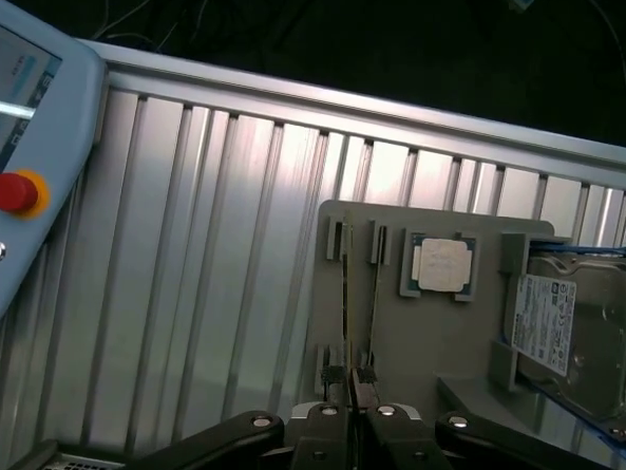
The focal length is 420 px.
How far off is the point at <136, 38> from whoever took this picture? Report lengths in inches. 46.7 inches
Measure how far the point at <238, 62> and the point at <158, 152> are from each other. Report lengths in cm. 90.8 centimetres
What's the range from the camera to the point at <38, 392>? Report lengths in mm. 362 millimetres
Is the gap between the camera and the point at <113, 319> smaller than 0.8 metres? Yes
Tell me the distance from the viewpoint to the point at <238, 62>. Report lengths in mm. 1172 millimetres
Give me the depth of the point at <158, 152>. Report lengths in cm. 36.4 centimetres
